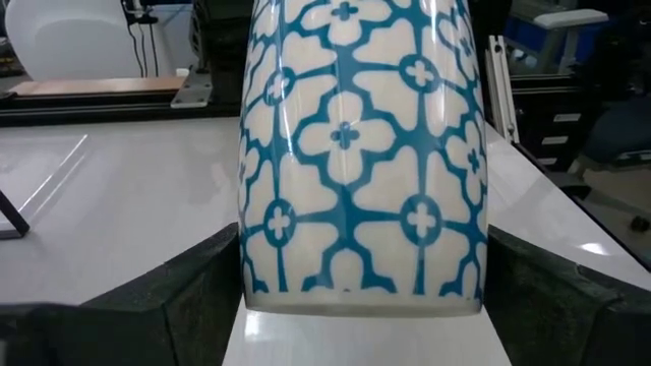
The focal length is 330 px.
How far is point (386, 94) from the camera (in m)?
0.077
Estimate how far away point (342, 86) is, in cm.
7.8
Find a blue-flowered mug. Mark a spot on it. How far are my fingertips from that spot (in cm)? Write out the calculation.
Where the fingertips would meet: at (358, 244), depth ≈ 11.0 cm
Blue-flowered mug: at (364, 188), depth ≈ 7.5 cm
Ahead = object depth − fingertip depth = 7.5 − 11.0 = -3.5 cm
Right of the fingertips ≈ -0.2 cm
Down from the fingertips ≈ -1.9 cm
Straight-line distance = √(ahead² + right² + down²) = √((-3.5)² + (-0.2)² + (-1.9)²) = 4.0 cm
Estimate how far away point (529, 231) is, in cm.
30.3
